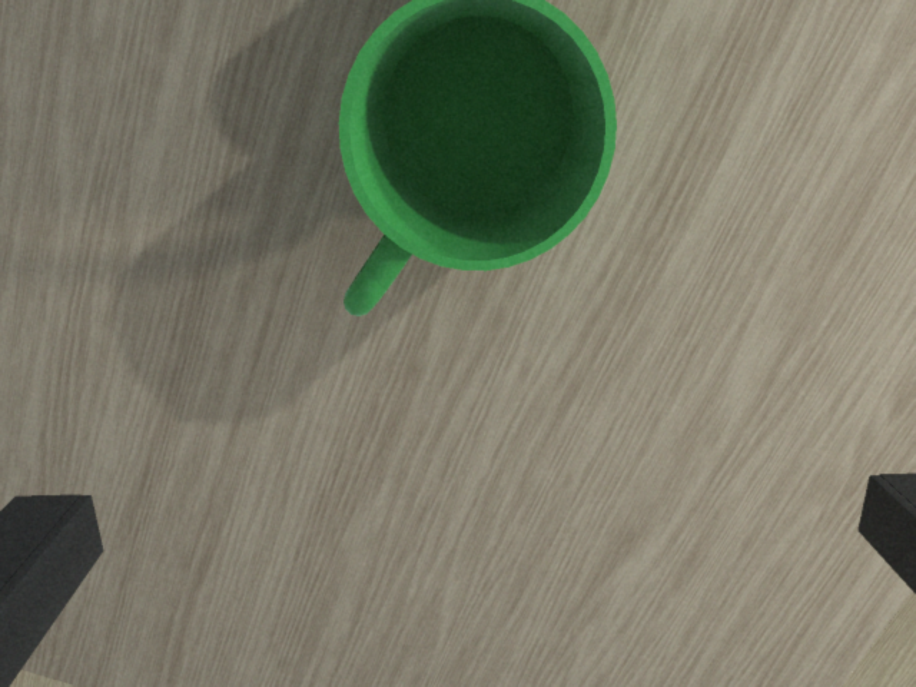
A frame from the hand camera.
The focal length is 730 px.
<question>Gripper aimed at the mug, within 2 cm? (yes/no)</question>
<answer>No</answer>
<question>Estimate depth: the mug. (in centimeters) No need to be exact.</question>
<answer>27</answer>
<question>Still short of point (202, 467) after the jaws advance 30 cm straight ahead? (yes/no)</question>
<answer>No</answer>
